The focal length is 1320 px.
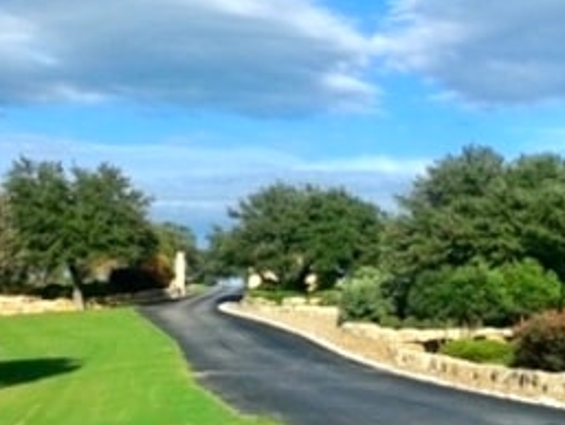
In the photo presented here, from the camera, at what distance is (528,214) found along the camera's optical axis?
48.7 metres

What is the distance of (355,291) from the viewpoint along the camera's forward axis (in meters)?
57.2

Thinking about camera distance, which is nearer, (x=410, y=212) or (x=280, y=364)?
(x=280, y=364)

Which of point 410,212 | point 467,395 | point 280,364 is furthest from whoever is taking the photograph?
point 410,212

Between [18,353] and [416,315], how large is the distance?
1576cm

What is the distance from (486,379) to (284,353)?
1539 cm

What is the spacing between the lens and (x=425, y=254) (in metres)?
49.9

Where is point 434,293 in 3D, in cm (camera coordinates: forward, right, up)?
(4762, 553, -296)

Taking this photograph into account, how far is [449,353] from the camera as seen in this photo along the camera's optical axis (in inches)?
1391

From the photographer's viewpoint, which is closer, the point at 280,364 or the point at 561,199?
the point at 280,364

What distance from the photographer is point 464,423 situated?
20458 mm

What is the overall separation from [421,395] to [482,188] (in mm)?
36122

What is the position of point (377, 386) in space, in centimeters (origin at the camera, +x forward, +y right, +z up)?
(2979, 215, -396)

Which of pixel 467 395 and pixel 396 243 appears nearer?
pixel 467 395

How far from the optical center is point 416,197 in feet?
219

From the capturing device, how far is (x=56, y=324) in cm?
7076

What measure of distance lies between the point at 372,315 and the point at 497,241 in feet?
27.9

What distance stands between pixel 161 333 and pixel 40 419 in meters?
30.5

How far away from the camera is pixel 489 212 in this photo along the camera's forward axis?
49.3 metres

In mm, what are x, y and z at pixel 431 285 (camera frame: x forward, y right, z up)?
(48444, 5540, -2689)

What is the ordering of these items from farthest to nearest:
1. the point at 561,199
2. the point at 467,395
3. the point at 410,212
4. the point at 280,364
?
the point at 410,212 → the point at 561,199 → the point at 280,364 → the point at 467,395

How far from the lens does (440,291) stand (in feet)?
155

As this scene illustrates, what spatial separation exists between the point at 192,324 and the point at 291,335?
11.9m
